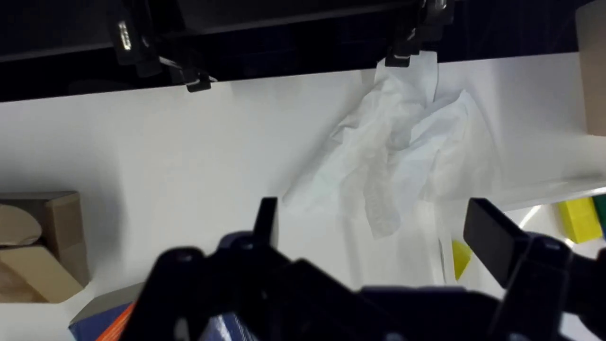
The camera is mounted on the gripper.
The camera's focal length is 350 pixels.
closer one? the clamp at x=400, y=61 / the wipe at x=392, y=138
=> The clamp.
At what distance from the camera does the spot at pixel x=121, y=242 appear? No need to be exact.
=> Roughly 43 cm.
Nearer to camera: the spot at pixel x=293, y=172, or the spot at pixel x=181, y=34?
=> The spot at pixel x=181, y=34.
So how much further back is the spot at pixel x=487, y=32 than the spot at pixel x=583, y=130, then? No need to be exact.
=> Roughly 65 cm.
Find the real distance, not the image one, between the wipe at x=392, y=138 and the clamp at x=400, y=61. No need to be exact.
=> Roughly 10 cm.
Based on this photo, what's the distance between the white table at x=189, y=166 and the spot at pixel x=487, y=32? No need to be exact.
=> Roughly 103 cm.
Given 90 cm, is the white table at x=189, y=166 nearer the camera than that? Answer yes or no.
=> Yes.
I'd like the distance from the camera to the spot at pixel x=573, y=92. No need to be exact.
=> Roughly 40 cm.
